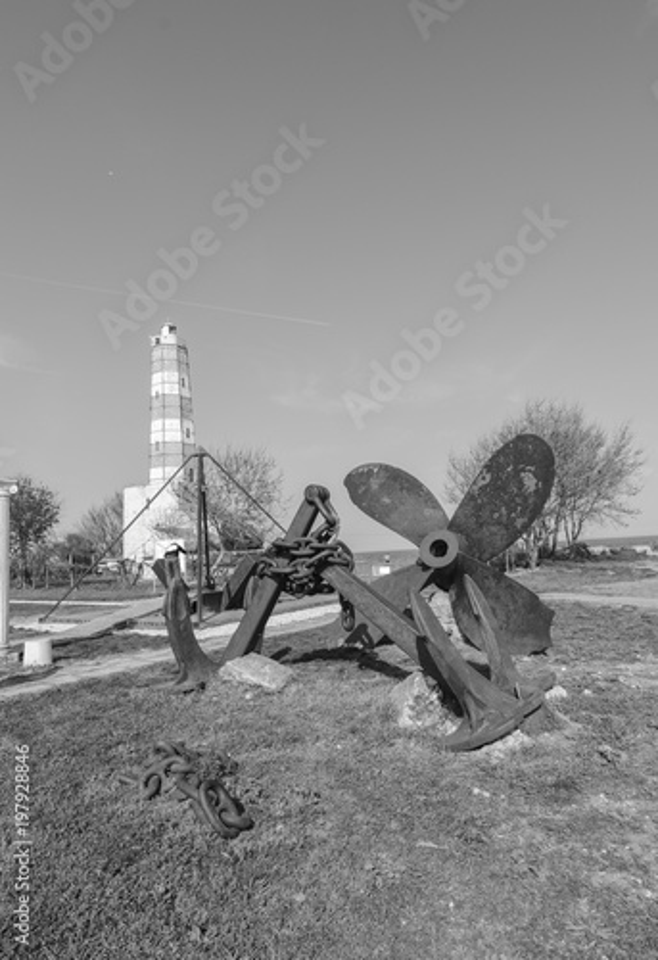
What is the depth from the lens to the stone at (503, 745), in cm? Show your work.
Opposite edges: (481, 759), (528, 735)
Actual span across the view ≈ 34.7 cm
Span in pixels = √((528 − 481)² + (759 − 735)²) = 53 px
Focal length ≈ 710 px
Depth = focal length × actual span ÷ span in pixels = 710 × 34.7 ÷ 53 = 464.8 cm
